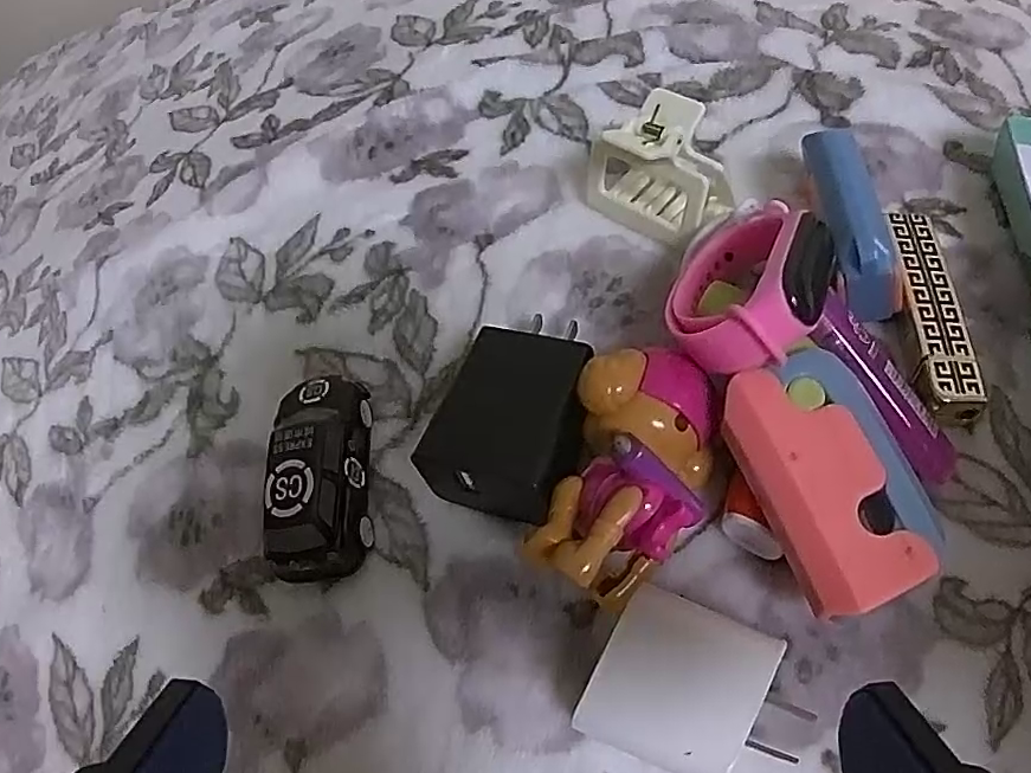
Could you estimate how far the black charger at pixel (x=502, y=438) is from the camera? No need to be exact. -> Looks like 20 cm.
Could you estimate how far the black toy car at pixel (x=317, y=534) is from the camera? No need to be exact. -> Looks like 21 cm.
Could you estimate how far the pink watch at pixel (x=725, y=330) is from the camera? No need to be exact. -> Looks like 17 cm.
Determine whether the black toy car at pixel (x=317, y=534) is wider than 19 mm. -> Yes.
